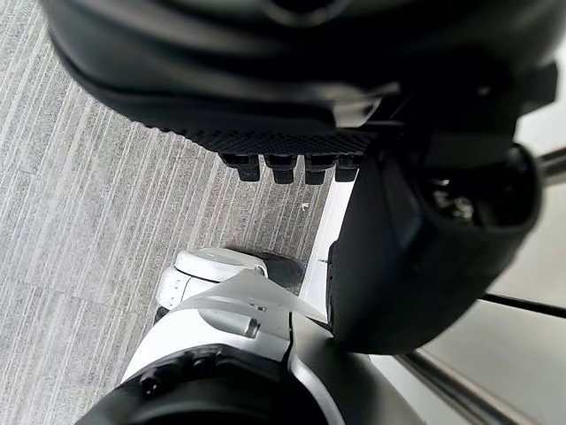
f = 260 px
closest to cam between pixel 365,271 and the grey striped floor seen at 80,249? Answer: Pixel 365,271.
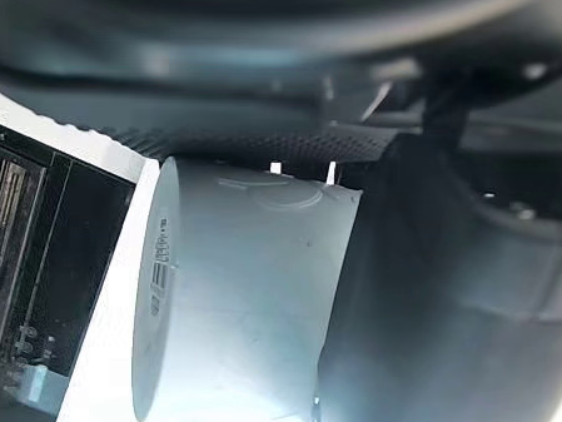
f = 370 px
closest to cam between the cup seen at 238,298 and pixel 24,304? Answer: The cup seen at 238,298.
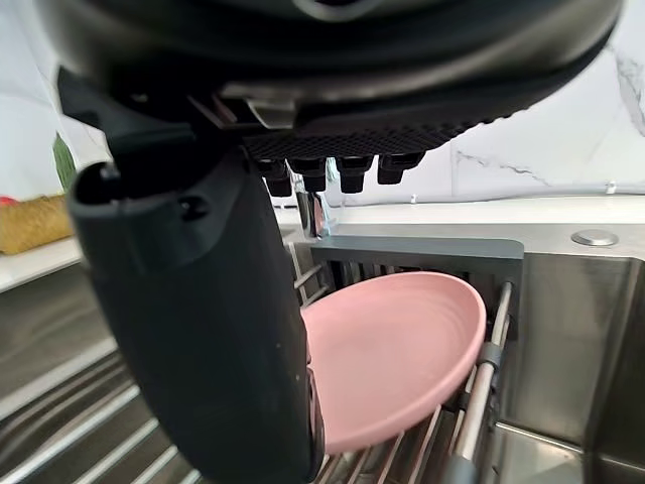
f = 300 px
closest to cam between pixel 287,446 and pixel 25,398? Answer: Pixel 287,446.
